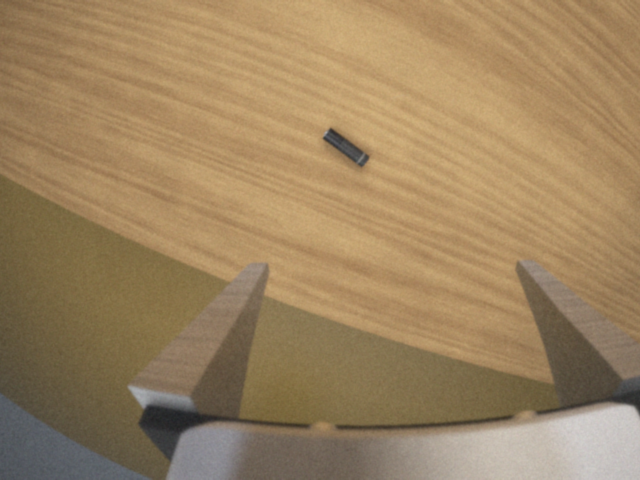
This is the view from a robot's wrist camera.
### Judge whether point (64, 301) lies more than 100 cm away from the camera.
yes

### Tell me the distance between the camera and the battery at (345, 147). A rough figure will do.
35 cm

### Where along the depth axis is point (397, 323), counting from the camera? A rough figure will do.
48 cm

